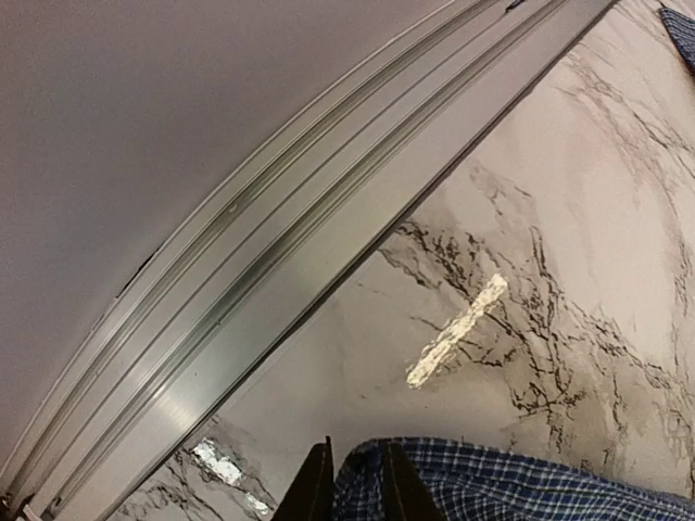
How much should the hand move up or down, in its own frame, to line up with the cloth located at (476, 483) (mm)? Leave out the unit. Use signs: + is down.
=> +47
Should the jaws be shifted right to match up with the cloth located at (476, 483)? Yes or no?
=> Yes
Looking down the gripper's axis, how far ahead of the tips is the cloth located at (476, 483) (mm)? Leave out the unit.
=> 17
